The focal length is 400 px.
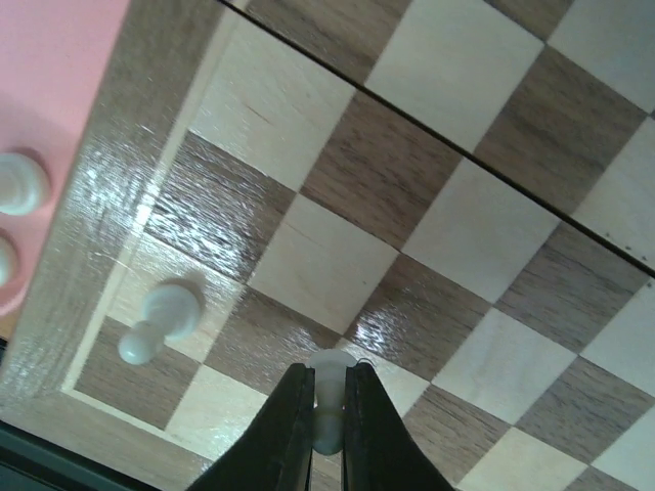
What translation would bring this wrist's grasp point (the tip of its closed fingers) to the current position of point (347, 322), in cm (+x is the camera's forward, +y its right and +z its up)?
(1.8, 0.4, 1.2)

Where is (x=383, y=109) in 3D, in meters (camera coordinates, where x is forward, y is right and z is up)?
(0.095, 0.013, 0.032)

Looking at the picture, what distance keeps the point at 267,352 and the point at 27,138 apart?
9.8 cm

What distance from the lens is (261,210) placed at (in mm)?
103

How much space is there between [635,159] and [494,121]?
36 mm

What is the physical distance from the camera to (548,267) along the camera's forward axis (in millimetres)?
106

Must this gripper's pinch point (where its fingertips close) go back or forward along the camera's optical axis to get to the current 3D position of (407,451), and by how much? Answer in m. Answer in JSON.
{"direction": "back", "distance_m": 0.038}

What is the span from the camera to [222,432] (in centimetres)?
12.7

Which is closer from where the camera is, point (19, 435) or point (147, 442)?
point (147, 442)

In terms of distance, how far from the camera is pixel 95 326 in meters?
0.116

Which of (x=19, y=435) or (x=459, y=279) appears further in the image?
(x=19, y=435)

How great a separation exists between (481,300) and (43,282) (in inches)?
4.82

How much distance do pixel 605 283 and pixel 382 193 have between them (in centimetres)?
6.6

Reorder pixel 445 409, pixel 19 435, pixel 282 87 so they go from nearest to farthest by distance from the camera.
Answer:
pixel 282 87
pixel 445 409
pixel 19 435

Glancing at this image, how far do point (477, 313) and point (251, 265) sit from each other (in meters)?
0.064

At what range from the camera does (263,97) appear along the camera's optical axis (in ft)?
0.310

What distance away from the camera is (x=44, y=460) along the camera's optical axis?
16.6 cm

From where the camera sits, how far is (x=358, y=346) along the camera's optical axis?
0.378 feet

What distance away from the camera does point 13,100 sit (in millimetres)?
117

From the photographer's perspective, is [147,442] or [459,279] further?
[147,442]

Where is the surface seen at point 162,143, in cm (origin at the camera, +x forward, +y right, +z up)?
(9.9, -4.1, 2.5)

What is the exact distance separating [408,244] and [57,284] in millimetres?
98

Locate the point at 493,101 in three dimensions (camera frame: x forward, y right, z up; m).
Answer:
(0.093, 0.039, 0.034)

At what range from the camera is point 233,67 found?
0.093 meters

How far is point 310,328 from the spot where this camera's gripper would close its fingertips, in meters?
0.022

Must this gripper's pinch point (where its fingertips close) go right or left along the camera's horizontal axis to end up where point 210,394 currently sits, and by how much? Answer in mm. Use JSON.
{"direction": "left", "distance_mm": 37}

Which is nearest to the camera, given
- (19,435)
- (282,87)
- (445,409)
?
(282,87)
